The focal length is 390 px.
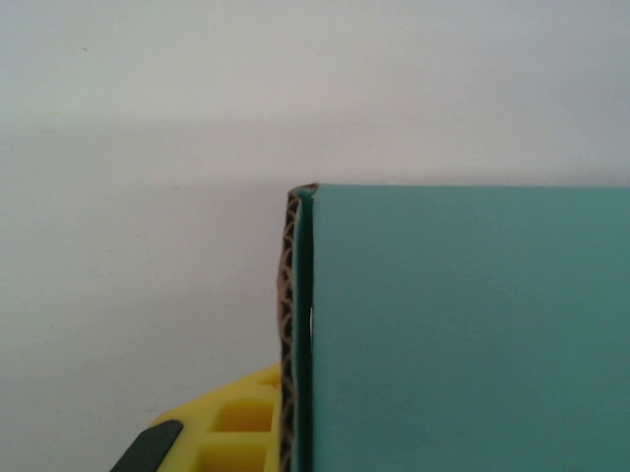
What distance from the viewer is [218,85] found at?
0.730ft

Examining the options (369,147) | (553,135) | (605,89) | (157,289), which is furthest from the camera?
(605,89)

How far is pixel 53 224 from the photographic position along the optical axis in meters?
0.164

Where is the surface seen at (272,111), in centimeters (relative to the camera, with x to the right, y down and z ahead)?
(-2.2, -7.0, 21.8)

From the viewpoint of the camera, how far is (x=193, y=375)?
0.469ft

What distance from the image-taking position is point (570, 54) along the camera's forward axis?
299mm

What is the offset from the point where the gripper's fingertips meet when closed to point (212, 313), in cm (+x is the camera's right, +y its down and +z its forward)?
(-4.2, -0.3, 6.2)

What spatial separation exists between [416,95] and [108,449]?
24.0 centimetres

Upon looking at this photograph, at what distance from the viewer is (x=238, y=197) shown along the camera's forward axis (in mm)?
185

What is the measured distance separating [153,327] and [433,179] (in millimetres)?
157

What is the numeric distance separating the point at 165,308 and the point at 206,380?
33 millimetres

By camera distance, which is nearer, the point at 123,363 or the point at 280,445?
the point at 280,445

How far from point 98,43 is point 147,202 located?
0.120 meters

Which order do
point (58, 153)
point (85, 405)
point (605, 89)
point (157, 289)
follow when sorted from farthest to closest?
point (605, 89)
point (58, 153)
point (157, 289)
point (85, 405)

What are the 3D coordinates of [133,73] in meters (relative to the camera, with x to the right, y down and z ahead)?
(-0.101, -0.092, 0.217)

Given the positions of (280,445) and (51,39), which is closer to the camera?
(280,445)

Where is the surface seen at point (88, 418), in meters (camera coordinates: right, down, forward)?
(-0.077, 0.062, 0.131)

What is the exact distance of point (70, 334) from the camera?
5.65 inches

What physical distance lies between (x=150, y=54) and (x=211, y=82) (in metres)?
0.042

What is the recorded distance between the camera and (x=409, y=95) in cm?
24.3

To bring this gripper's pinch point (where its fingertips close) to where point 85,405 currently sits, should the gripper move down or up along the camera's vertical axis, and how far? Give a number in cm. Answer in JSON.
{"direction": "down", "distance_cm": 2.4}

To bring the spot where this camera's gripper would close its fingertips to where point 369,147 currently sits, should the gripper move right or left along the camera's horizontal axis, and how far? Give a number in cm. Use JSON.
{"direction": "right", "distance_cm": 3.0}

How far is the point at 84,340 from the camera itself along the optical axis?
14.3 centimetres

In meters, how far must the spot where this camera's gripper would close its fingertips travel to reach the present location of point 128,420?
0.082

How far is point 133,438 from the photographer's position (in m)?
0.130

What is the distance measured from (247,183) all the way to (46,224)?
8.9 cm

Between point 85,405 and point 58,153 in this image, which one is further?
point 58,153
